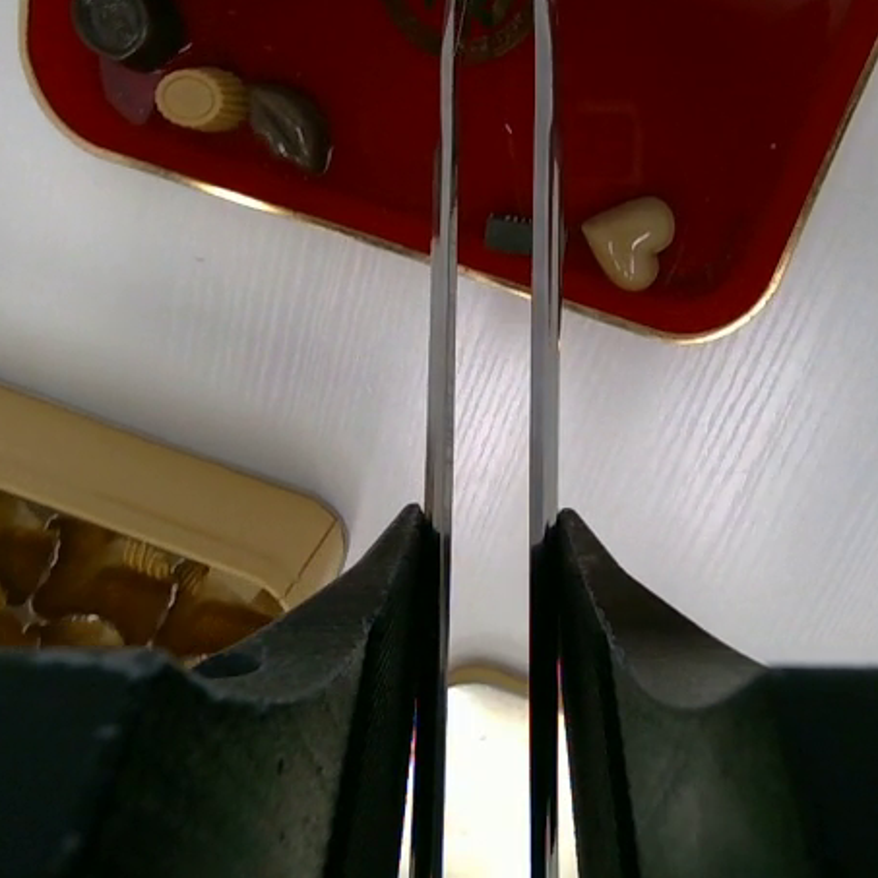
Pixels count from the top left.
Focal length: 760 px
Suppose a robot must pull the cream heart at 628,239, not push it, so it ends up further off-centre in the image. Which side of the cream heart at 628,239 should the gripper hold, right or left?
right
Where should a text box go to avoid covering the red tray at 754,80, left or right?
left
